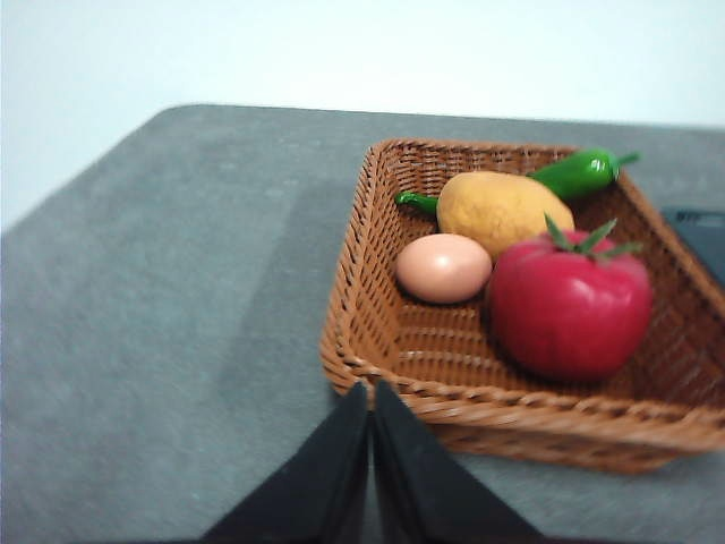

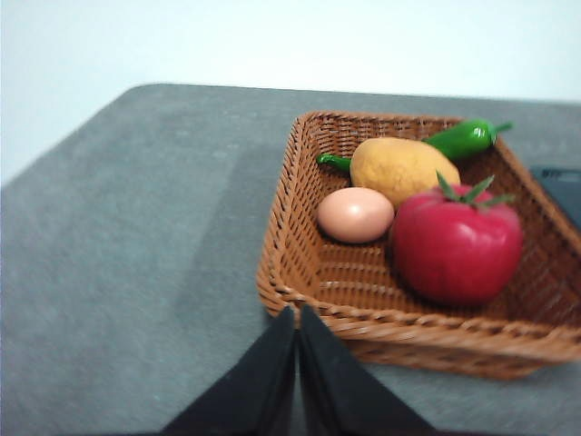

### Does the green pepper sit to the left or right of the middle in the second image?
right

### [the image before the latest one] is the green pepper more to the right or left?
right

